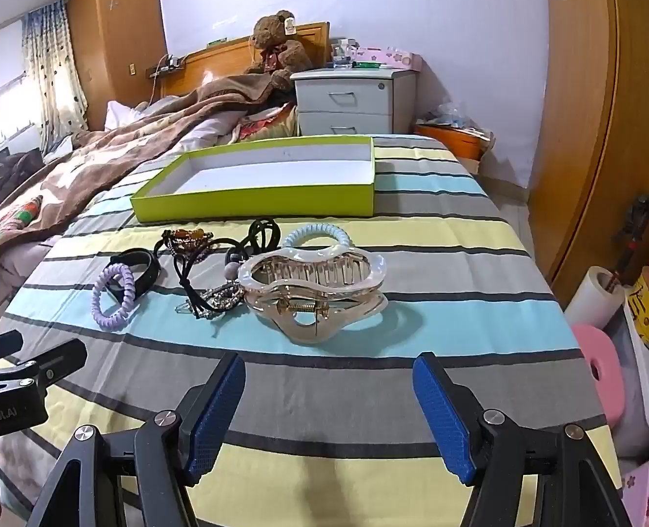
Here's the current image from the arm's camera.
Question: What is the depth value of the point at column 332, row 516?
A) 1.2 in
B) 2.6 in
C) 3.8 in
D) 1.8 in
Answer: C

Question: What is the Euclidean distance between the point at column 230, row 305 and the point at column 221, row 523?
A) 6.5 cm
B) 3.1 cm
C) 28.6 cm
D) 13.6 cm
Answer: D

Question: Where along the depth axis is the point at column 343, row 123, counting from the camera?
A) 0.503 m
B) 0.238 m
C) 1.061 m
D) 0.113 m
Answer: C

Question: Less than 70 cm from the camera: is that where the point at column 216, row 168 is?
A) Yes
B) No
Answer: A

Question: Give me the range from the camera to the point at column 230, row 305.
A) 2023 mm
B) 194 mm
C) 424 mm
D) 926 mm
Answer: B

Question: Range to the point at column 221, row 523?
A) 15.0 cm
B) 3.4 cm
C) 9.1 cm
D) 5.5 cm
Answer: C

